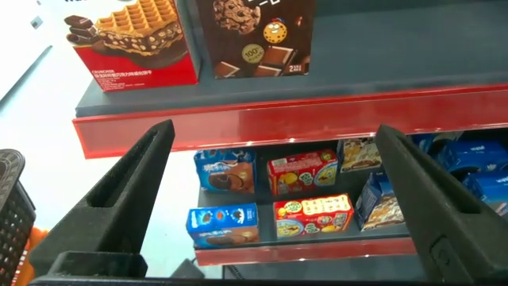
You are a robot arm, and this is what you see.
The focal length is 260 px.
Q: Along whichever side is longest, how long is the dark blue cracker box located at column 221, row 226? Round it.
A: About 13 centimetres.
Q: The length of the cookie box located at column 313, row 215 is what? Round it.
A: 14 centimetres.
